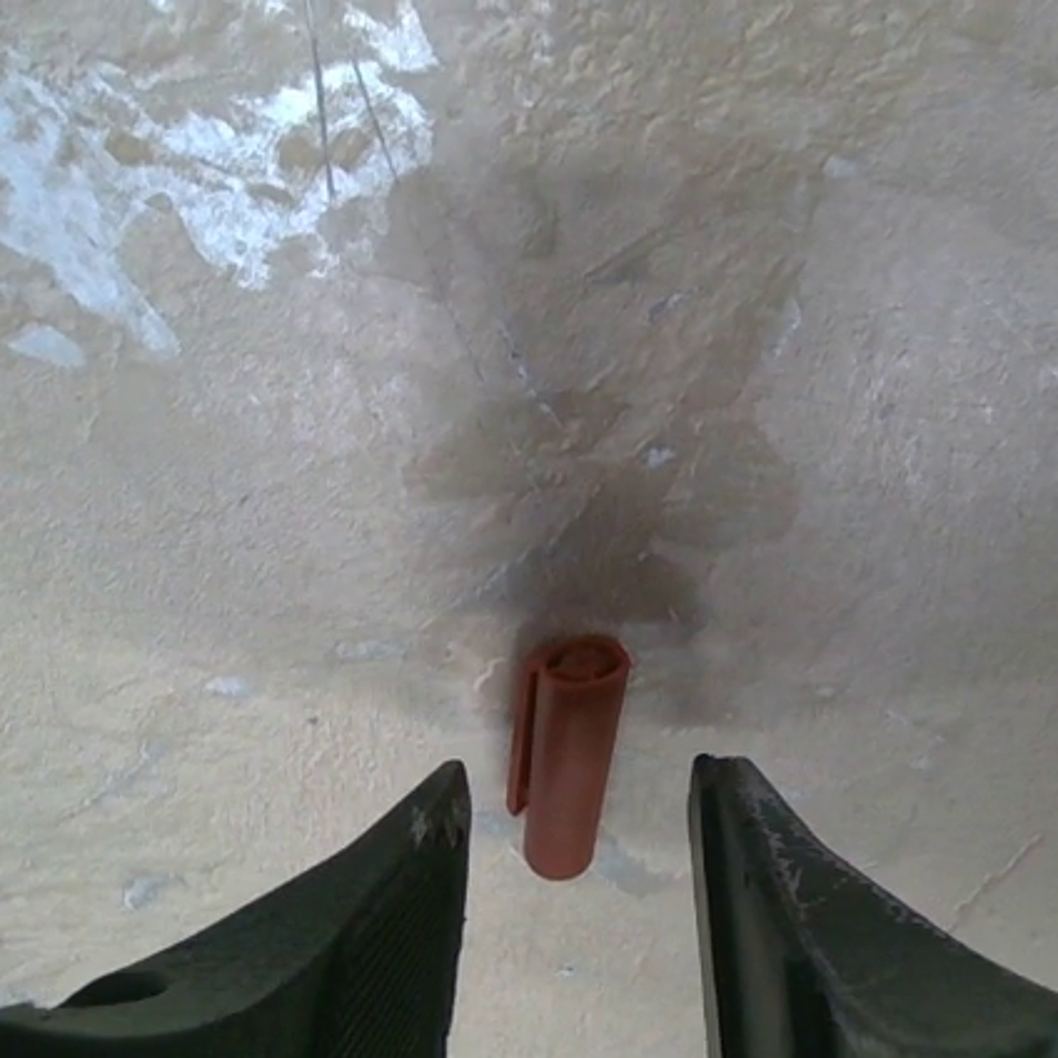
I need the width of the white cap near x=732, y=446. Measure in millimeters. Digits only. Not in frame
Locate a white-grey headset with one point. Not in the image
